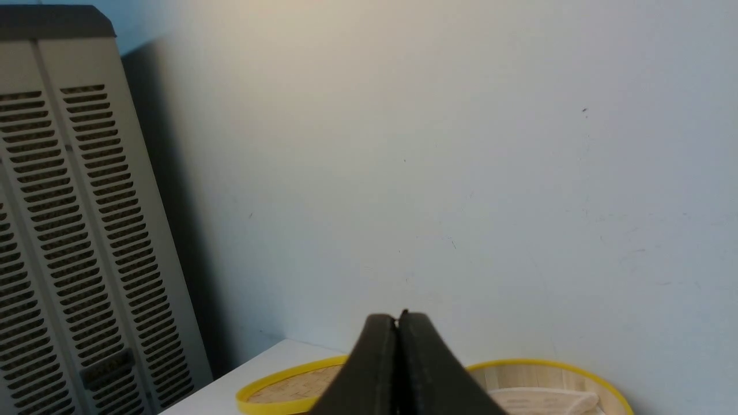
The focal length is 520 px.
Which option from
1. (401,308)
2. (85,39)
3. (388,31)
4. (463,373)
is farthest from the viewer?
(85,39)

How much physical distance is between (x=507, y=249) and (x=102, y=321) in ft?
2.611

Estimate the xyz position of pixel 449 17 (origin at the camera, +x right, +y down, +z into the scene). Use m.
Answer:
(0.088, -0.252, 0.662)

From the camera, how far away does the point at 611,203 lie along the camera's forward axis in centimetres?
60.4

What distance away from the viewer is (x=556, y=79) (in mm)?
601

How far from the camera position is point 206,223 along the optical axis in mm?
1208

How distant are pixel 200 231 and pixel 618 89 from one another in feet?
3.180

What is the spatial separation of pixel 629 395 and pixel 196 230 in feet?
3.169

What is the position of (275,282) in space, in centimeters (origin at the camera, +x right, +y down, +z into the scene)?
(-21.9, 13.8, 109.9)

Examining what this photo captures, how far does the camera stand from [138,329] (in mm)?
1085

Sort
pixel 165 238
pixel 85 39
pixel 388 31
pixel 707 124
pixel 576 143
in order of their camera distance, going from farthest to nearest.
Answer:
pixel 165 238, pixel 85 39, pixel 388 31, pixel 576 143, pixel 707 124

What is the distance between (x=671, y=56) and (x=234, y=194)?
32.88 inches

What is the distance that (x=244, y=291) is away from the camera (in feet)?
3.909

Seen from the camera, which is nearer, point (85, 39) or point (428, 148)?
point (428, 148)

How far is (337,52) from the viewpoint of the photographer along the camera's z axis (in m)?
0.798

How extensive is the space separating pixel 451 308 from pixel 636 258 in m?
0.292

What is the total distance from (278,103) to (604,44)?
55.1 centimetres

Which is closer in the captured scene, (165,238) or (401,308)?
(401,308)

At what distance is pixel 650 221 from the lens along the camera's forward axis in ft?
1.911

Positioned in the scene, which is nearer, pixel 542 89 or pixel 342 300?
pixel 542 89

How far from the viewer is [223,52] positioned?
971 millimetres

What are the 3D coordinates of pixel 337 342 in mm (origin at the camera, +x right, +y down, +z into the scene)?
(-85, 247, 1027)

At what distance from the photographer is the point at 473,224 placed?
0.736 metres
